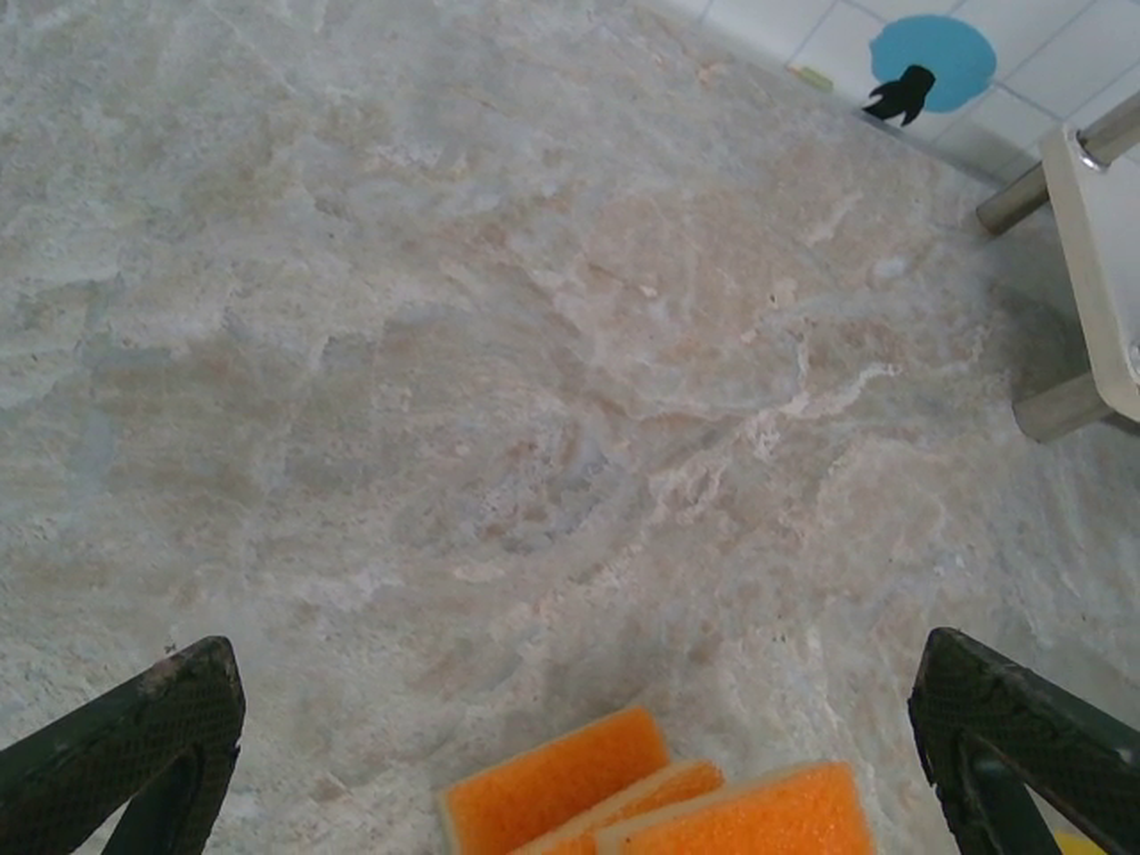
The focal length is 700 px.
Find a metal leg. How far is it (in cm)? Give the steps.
Pixel: (1071, 405)
Edges: (1052, 388), (1071, 431)
Size in the image = √((1071 - 1052)² + (431 - 388)²) = 47 px
Real size ≈ 2.5 cm
Depth = focal length × real size / size in the image = 700 × 2.5 / 47 = 37.2 cm
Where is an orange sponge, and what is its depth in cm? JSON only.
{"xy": [521, 800], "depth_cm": 19.3}
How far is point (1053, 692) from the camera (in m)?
0.073
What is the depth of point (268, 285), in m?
0.249
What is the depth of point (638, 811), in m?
0.185
